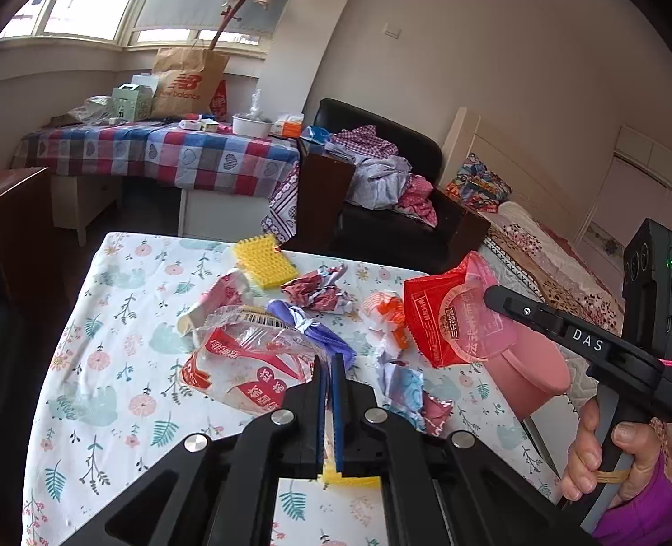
Which is further into the scene, the red plastic bag seen at 448,320 or the point at 332,223? -> the point at 332,223
Please compare the floral table seen at 105,347 and the point at 374,472 and say which is nearer to the camera. -> the point at 374,472
Does the point at 371,146 fall at a range of less than 300 cm from the camera? Yes or no? -> yes
what's the real distance the floral table seen at 105,347 to the point at 459,147 -> about 190.6 cm
How far off is the point at 258,227 from whoever took this picture? -> about 104.8 cm
